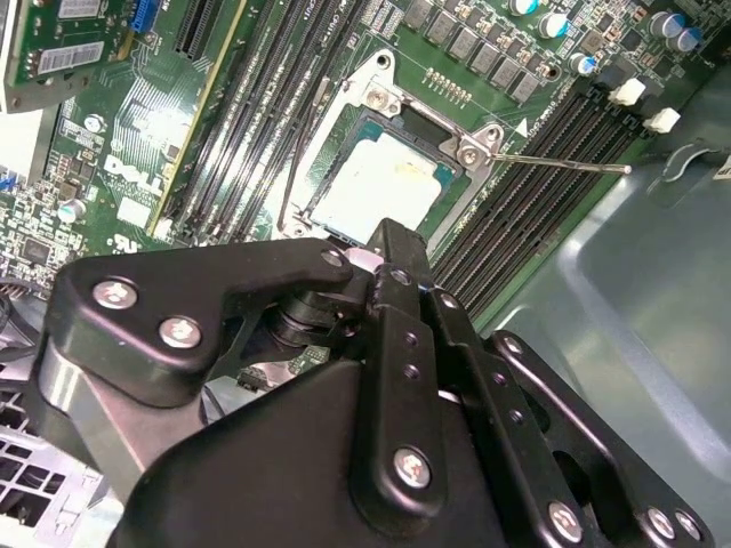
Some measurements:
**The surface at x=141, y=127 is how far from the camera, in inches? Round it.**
8 inches

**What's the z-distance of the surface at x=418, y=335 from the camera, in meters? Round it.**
0.10 meters

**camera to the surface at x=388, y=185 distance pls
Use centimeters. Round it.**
20 centimeters

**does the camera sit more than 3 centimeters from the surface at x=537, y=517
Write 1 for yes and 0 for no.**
1

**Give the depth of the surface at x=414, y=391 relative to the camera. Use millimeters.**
80 millimeters

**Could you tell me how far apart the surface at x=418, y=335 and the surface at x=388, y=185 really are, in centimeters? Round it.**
11 centimeters

